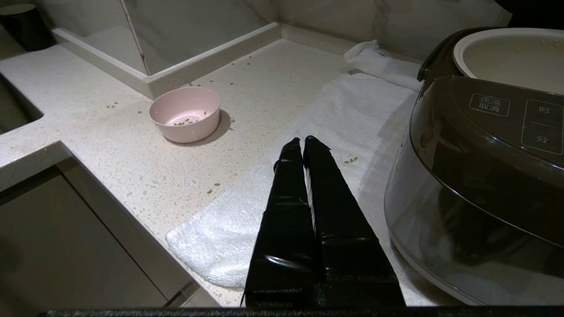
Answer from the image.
The distance from the camera to the spot at pixel [516, 120] is 17.0 cm.
In this image, the depth of the rice cooker at [480, 176] is roughly 17.3 cm.
As for the spot at pixel [31, 120] and the spot at pixel [429, 285], the farther away is the spot at pixel [31, 120].
Of the spot at pixel [180, 44] and the spot at pixel [432, 220], the more remote from the camera is the spot at pixel [180, 44].
The rice cooker at [480, 176] and the spot at pixel [516, 120] are 4.0 cm apart.
From where the picture was taken, the spot at pixel [152, 124] is about 51.7 cm away.
As the crow flies, the spot at pixel [72, 106] to the spot at pixel [152, 124] is 19.7 cm.
The Euclidean distance from the spot at pixel [31, 120] to the spot at pixel [432, 220] measures 102.9 cm.
